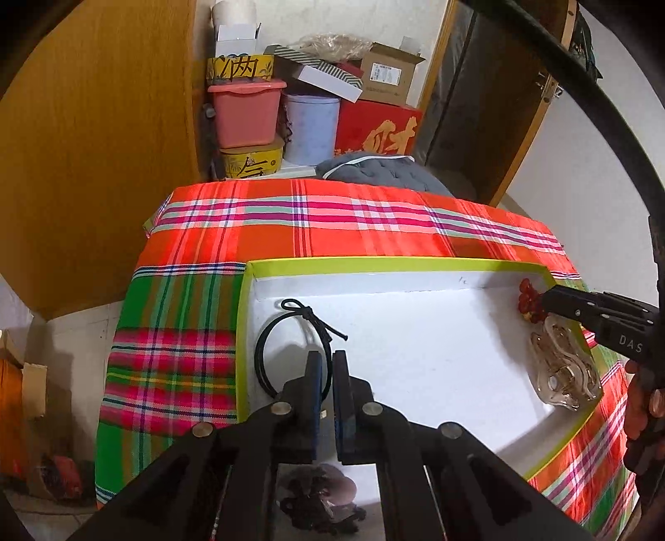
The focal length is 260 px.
- Which one's nearer, the spot at pixel 145,117 or the spot at pixel 364,216? Format: JSON
- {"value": "spot at pixel 364,216"}
- Let me know the depth of the spot at pixel 343,479. Give it in meters. Format: JSON
- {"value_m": 0.094}
- Along the viewing direction, how far away is the spot at pixel 338,203, in meters? Format: JSON
- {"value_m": 0.235}
- Compare the depth of the spot at pixel 185,396 and the spot at pixel 320,273; which is closer to the camera? Format: JSON
- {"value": "spot at pixel 185,396"}
- How far does the camera sit from the spot at pixel 259,340, in meters? Format: JSON
- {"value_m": 0.140}
